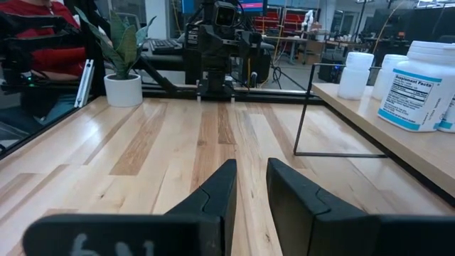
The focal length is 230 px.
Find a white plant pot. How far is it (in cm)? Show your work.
Position in the image: (124, 89)
Edges: (106, 91), (141, 88)
Apparent span = √((141 - 106)² + (91 - 88)²) = 35 px
Real span ≈ 9.9 cm
Depth = focal length · real span / apparent span = 230 · 9.9 / 35 = 65.1 cm
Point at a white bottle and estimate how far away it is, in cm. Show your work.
Position in the image: (417, 98)
Edges: (406, 129), (438, 43)
Apparent span = √((438 - 406)² + (129 - 43)²) = 92 px
Real span ≈ 8.5 cm
Depth = focal length · real span / apparent span = 230 · 8.5 / 92 = 21.2 cm
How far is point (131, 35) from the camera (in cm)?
64.3
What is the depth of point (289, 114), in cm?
63.1
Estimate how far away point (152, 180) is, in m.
0.338
